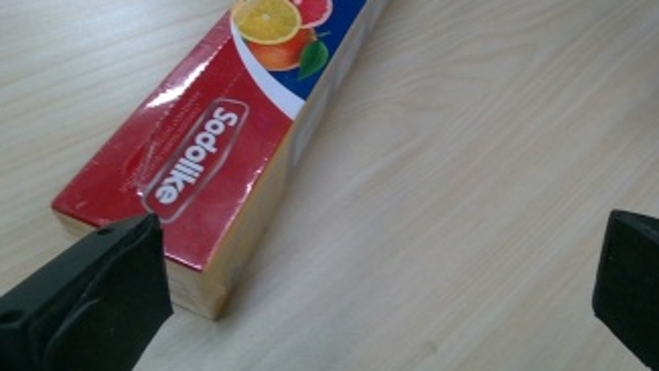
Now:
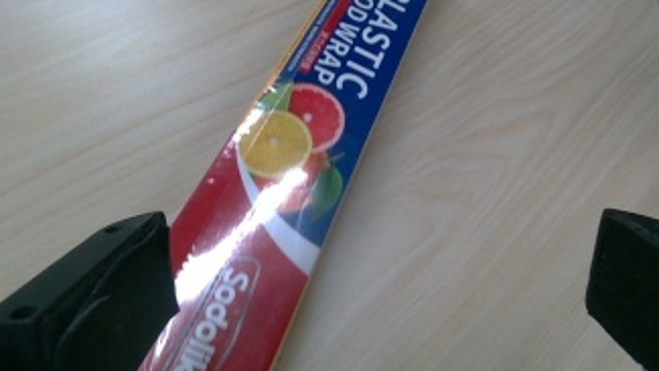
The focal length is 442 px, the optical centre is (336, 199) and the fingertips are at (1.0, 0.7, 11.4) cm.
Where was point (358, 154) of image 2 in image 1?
[343, 35]
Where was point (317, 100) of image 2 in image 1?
out of view
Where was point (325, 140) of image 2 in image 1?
[313, 20]
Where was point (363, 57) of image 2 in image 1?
out of view
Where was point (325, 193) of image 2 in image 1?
[311, 60]
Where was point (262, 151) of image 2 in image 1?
[254, 22]
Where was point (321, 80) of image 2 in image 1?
out of view
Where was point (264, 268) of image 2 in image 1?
[252, 111]
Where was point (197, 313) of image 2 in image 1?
[188, 139]
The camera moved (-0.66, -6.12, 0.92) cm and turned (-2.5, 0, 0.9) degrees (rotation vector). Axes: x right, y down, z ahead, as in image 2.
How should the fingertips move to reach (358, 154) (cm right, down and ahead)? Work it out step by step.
Same point in image 1: (343, 35)
Lens distortion: small
Corrected for the turn = (343, 35) rotated by (2.5, 0, -0.9) degrees = (340, 13)
Shift in y = 13 − 154 = -141 px
Pixels from centre = 13 − 199 = -186 px
Depth = (focal length × move down − pixels from centre × move ahead) ÷ shift = (442 × (-6.12) − (-186) × 0.92) ÷ (-141) = (-2705.04 − (-171.12)) ÷ (-141) = -2533.92 ÷ (-141) = 18.0 cm
Right of the camera = (x − centre x) × depth ÷ focal length = (358 − 336) × 18.0 ÷ 442 = 0.9 cm
Down from the camera = (y − centre y) × depth ÷ focal length = (154 − 199) × 18.0 ÷ 442 = -1.8 cm
Offset = (right, down, depth) − fingertips = (0.9, -1.8, 18.0) − (1.0, 0.7, 11.4) = (-0.1, -2.5, 6.6) cm
If I closed now, would that point be between the fingertips? no
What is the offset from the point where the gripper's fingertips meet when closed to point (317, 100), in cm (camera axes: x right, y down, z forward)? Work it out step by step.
Same point in image 1: out of view, so can't triangulate
Estimated depth ≈ 18.3 cm
Right of the camera = (x − centre x) × depth ÷ focal length = (317 − 336) × 18.3 ÷ 442 = -0.8 cm
Down from the camera = (y − centre y) × depth ÷ focal length = (100 − 199) × 18.3 ÷ 442 = -4.1 cm
Offset = (right, down, depth) − fingertips = (-0.8, -4.1, 18.3) − (1.0, 0.7, 11.4) = (-1.8, -4.8, 6.9) cm
If I closed now, would that point be between the fingertips? no
